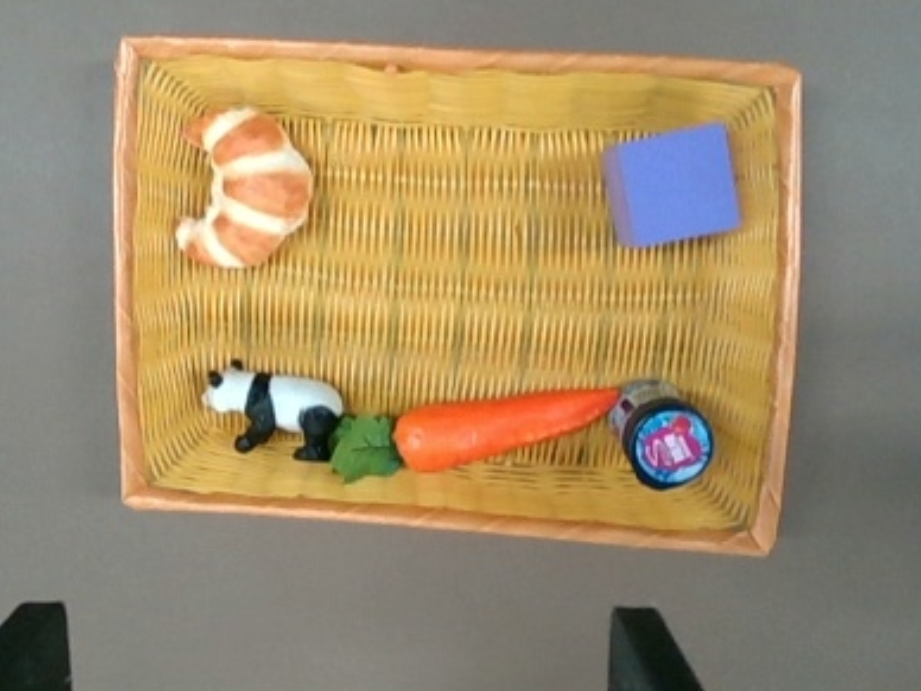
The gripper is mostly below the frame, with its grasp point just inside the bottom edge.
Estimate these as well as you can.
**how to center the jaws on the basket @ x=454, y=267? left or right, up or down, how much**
Right 4.7 centimetres / up 5.4 centimetres.

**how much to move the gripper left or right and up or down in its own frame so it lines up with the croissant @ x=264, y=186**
Left 7.0 centimetres / up 10.4 centimetres.

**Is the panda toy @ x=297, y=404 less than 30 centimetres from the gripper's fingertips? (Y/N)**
N.

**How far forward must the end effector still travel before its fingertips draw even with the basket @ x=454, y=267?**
44.0 centimetres.

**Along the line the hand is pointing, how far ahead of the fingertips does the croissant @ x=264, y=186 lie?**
40.0 centimetres.

